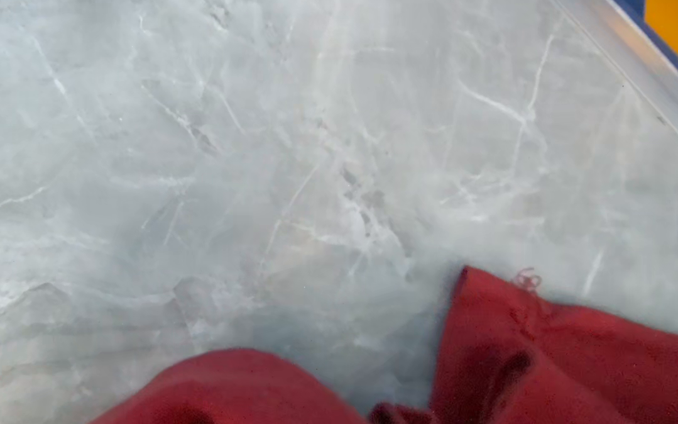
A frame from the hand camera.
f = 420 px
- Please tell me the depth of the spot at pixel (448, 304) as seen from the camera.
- about 5.3in
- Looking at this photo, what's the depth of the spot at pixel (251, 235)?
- about 5.1in
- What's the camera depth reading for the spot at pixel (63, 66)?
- about 5.3in
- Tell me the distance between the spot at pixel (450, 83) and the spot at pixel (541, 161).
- about 1.4in
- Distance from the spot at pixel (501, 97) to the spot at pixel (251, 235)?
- about 3.6in
